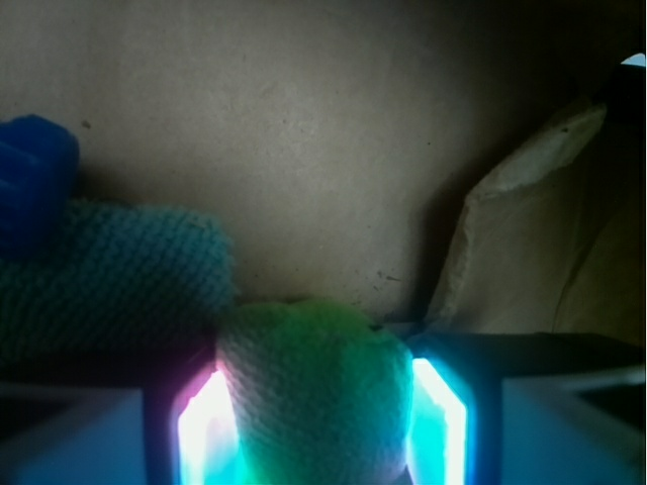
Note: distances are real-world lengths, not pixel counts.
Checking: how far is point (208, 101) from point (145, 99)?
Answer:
1.4 centimeters.
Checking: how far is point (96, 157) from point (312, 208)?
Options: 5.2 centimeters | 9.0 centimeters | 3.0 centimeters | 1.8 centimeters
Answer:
5.2 centimeters
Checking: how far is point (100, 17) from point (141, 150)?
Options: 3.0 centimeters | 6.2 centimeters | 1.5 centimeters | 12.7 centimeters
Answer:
3.0 centimeters
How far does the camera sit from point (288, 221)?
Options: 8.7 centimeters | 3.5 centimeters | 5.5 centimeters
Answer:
8.7 centimeters
